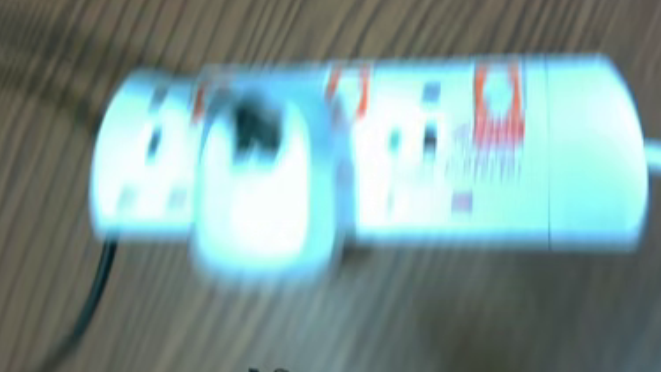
> Which has the larger distance to the camera, the point at (104, 327) or the point at (390, 92)?
Between the point at (104, 327) and the point at (390, 92), the more distant from the lens is the point at (104, 327).
> How distant is the point at (568, 293) from the point at (104, 327)? Measure in inches. A rough figure will do.
In the real scene, the point at (104, 327) and the point at (568, 293) are separated by 8in, point to point.
> What's the z-distance of the point at (369, 173) from the camera? Measure in inches. A rough figure will do.
The camera is separated from the point at (369, 173) by 8in.
> the depth at the point at (568, 293)? Measure in inches. A rough figure will do.
Seen from the camera, the point at (568, 293) lies at a depth of 9in.
> distance camera the point at (187, 113)
Measure in inches. A rough figure will do.
The depth of the point at (187, 113) is 9in.
> Is the point at (543, 314) out past 20in from the camera? True or false?
false
> How far does the point at (418, 78) lie from the point of view of this shot? Measure in inches. A rough figure will do.
Seen from the camera, the point at (418, 78) lies at a depth of 9in.
